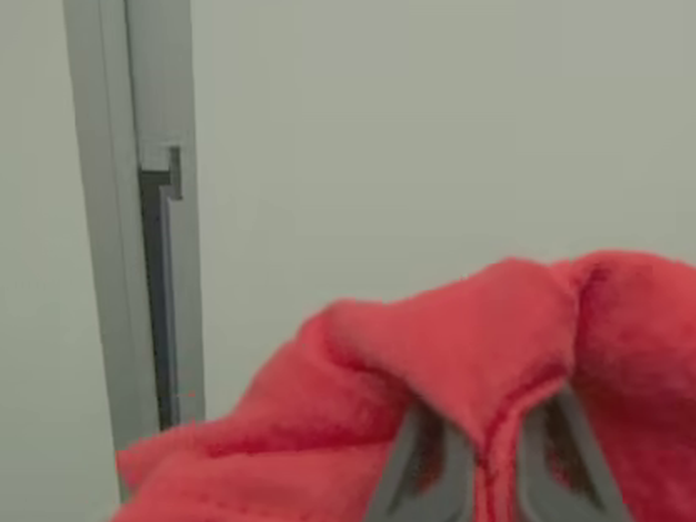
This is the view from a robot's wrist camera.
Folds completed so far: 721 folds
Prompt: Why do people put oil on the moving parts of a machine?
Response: Oil reduces friction, so the parts move smoothly and wear out more slowly.

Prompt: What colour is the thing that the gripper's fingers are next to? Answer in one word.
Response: Red

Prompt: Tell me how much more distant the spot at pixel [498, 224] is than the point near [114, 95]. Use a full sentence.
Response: The depth of the spot at pixel [498, 224] minus the depth of the point near [114, 95] comes out to 139mm.

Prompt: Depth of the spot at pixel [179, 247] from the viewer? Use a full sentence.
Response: The range from the camera to the spot at pixel [179, 247] is 557mm.

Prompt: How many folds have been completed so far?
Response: 721 folds

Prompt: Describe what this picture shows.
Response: A gripper is at a piece of soft red cloth, with pale flat panels and a narrow grey strip with a dark gap behind it.

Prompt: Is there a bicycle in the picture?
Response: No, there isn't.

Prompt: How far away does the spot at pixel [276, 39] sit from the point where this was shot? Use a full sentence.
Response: The estimated depth of the spot at pixel [276, 39] from the camera is 534mm.

